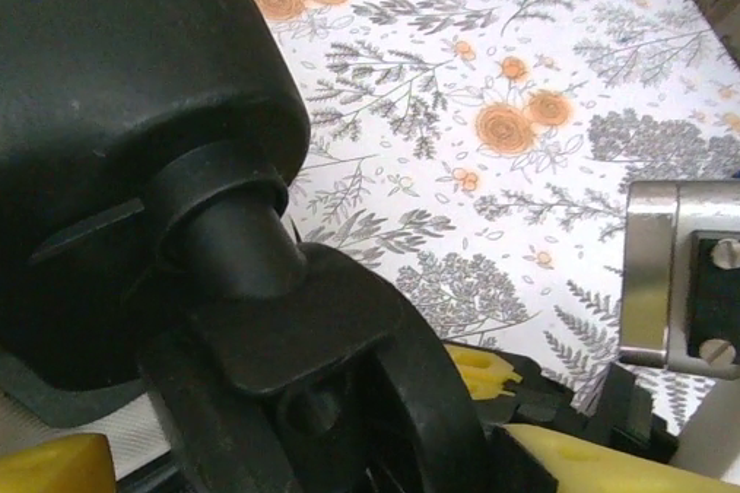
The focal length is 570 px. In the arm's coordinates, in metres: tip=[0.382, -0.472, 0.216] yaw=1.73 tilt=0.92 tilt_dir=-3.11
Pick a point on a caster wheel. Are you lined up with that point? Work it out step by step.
Caster wheel: pixel (405, 458)
Spot straight below the gripper: (303, 456)
Gap right in the image ≈ 0.014 m
Gap up in the image ≈ -0.001 m
Image right, in the arm's axes = (cos(yaw), sin(yaw)) = (cos(1.73), sin(1.73)) = (-0.159, 0.987)
Image up, in the arm's axes = (-sin(yaw), cos(yaw)) = (-0.987, -0.159)
Move = gap right × image right + gap up × image up = 0.014 × (-0.159, 0.987) + (-0.001) × (-0.987, -0.159) = (-0.001, 0.014) m
Goal = tip + move = (0.382, -0.472) + (-0.001, 0.014) = (0.381, -0.458) m
Distance to move = √((-0.001)² + 0.014²) = 0.014 m
Lined up (within 0.02 m)? 0.014 < 0.02, so yes
